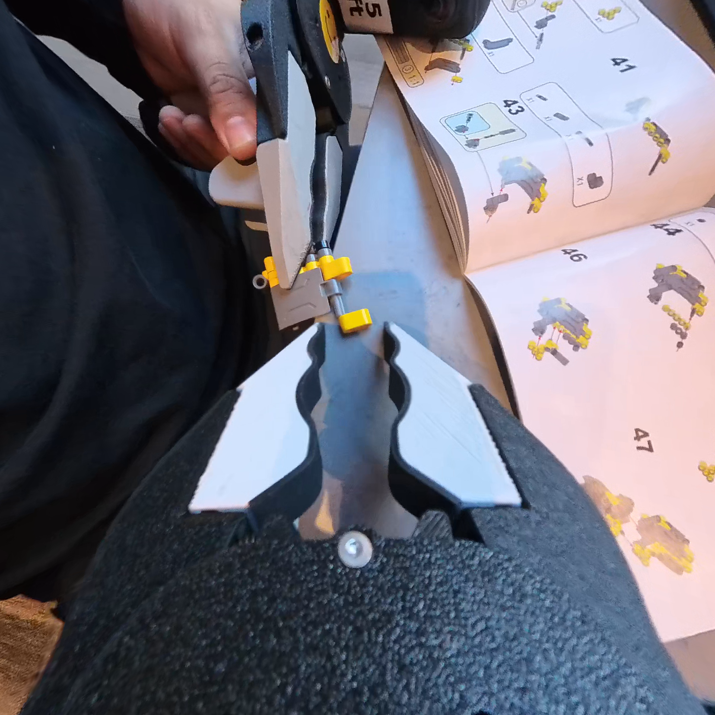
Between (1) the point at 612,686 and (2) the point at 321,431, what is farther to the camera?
(2) the point at 321,431

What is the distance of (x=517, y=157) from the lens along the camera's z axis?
133 mm

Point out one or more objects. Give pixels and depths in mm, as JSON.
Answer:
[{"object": "small brick assembly", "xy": [309, 290], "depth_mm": 151}, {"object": "open instruction booklet", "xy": [580, 294], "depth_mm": 138}, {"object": "lowest yellow connector", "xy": [355, 320], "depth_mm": 149}, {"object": "smooth grey tabletop", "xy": [390, 247], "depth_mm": 162}]

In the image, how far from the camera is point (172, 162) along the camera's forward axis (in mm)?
217

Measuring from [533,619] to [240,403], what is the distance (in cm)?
7.9

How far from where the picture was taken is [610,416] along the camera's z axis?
13.8cm

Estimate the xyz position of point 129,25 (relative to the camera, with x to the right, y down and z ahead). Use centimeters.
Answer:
(-11.5, -16.7, 15.1)

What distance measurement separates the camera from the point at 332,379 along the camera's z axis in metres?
0.154

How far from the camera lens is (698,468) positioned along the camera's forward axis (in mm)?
137

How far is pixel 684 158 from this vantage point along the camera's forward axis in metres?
0.137

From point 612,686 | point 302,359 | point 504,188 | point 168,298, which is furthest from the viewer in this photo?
point 168,298

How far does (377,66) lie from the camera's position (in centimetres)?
19.5

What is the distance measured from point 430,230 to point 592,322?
90 millimetres

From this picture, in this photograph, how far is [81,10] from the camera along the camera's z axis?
0.153 metres

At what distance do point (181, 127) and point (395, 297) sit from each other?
149 mm

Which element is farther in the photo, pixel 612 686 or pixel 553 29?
pixel 553 29

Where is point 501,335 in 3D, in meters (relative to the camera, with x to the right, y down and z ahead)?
(0.065, -0.010, 0.137)

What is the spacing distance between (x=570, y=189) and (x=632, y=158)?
0.030 metres
